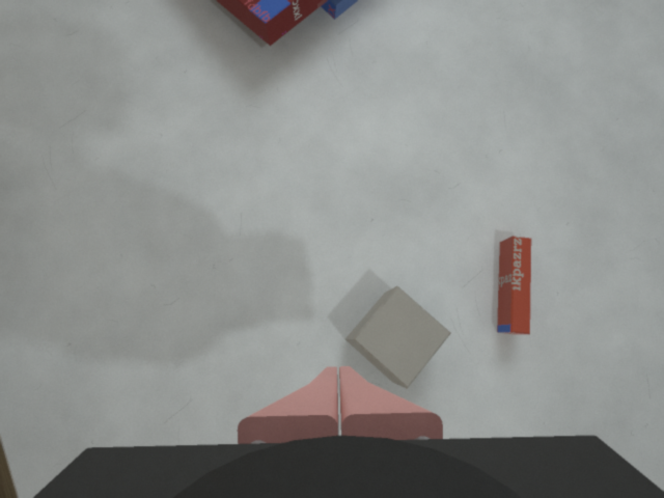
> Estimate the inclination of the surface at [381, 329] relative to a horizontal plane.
Roughly 0 degrees
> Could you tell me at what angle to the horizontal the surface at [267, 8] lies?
Roughly 8 degrees
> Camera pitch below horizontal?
Roughly 77 degrees
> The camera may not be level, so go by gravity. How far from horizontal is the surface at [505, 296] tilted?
Roughly 90 degrees
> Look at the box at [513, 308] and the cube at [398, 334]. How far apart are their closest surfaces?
Roughly 4.1cm
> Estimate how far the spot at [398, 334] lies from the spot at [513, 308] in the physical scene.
Roughly 7.6cm
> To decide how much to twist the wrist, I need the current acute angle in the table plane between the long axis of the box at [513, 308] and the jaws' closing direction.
Roughly 82 degrees
